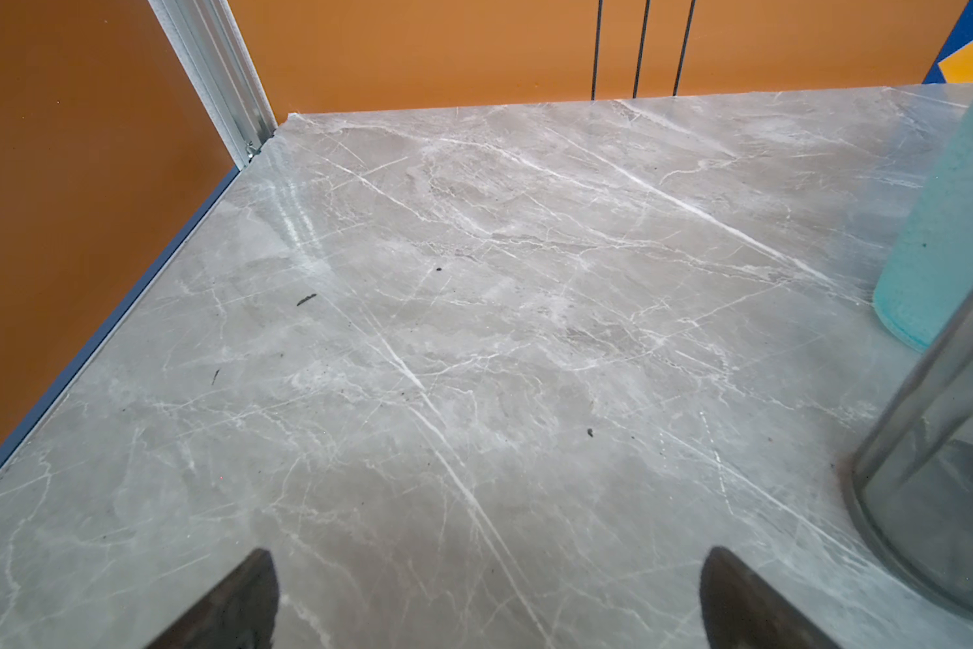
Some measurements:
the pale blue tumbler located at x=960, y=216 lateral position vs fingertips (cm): 17.7 right
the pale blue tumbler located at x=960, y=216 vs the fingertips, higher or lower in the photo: higher
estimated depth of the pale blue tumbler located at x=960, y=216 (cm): 16.6
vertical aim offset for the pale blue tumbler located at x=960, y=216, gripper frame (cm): 4.7 up
